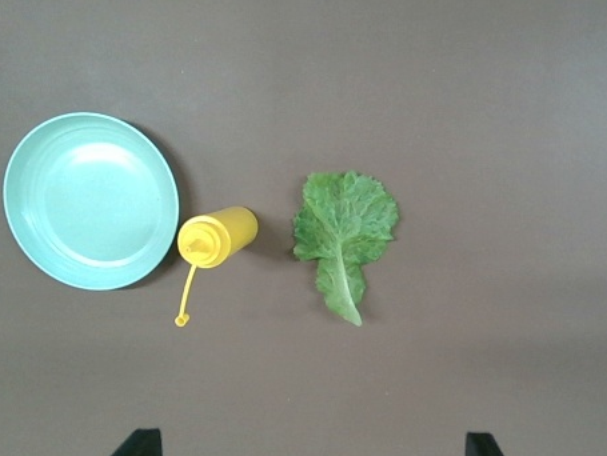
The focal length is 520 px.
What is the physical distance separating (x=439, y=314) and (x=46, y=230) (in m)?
0.470

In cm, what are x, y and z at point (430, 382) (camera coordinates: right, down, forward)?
(15.4, 18.8, 60.7)

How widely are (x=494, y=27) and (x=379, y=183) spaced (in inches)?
8.16

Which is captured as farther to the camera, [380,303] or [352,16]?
[380,303]

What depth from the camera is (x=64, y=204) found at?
2.046 ft

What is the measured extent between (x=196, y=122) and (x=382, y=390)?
0.383 metres

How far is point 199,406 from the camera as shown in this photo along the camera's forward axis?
2.121 ft

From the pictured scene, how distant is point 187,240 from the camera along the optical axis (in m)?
0.460

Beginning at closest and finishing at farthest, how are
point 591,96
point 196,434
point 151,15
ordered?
1. point 591,96
2. point 151,15
3. point 196,434

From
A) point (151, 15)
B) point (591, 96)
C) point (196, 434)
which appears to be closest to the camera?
point (591, 96)

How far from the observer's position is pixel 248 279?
0.618 meters

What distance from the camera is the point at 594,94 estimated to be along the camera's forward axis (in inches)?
21.43

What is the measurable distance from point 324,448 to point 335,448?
0.044 feet

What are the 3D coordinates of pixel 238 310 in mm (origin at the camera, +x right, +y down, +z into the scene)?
(-77, 99, 624)

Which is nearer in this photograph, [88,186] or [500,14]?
[500,14]

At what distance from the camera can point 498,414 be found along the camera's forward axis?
0.602 m

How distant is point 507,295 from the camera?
583 millimetres

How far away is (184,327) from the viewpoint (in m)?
0.635

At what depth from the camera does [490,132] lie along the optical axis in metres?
0.563

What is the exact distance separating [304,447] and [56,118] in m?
0.480

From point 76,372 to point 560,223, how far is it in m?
0.613

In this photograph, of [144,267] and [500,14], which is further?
[144,267]

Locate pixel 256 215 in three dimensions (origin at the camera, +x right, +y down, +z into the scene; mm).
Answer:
(-53, -14, 607)
